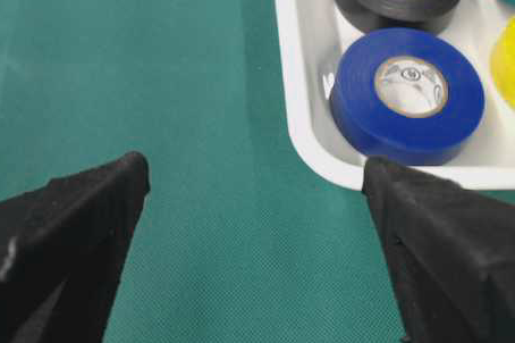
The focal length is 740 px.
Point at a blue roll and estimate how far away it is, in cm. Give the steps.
Position in the image: (406, 99)
Edges: (336, 79), (482, 114)
Apparent size = sqrt((482 - 336)**2 + (114 - 79)**2) = 150 px
Actual size ~ 7.4 cm
Depth = focal length * actual size / apparent size = 740 * 7.4 / 150 = 36.5 cm
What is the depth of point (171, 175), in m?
0.345
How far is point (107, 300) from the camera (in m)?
0.129
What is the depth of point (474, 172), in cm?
31.9
